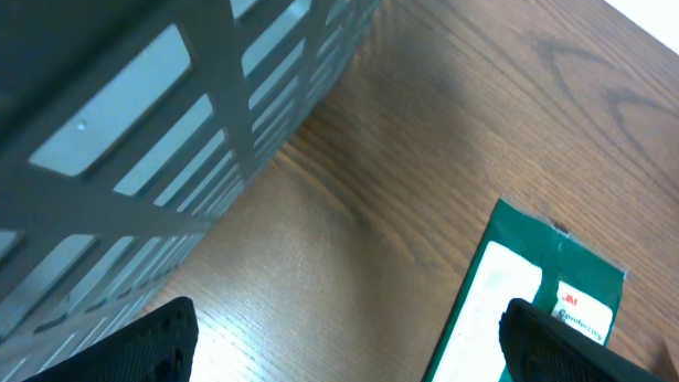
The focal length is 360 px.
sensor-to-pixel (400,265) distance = 29.1 centimetres.
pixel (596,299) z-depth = 30.4 centimetres.
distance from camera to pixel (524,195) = 31.9 centimetres.
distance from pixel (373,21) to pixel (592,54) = 23.0 centimetres.
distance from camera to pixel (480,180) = 31.5 centimetres.
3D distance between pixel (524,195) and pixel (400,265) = 13.3 centimetres.
